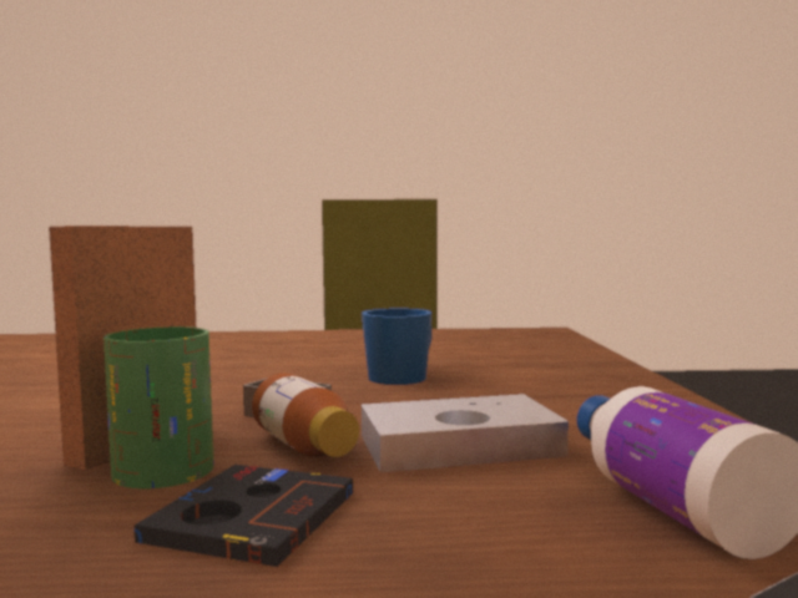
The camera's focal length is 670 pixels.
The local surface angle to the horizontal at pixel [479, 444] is 90°.
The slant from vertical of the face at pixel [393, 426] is 90°.
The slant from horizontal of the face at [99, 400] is 90°.
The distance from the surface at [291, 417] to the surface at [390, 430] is 0.067 m.
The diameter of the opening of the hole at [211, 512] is 0.031 m.
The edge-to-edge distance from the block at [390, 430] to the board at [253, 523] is 0.037 m.
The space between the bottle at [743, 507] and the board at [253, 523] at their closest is 0.140 m.
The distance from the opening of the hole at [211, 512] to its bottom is 0.008 m.
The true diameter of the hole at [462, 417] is 0.038 m.
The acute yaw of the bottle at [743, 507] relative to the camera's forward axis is 16°.
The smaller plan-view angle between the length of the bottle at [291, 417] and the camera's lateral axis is 57°.
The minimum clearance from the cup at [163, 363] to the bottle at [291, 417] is 0.041 m.
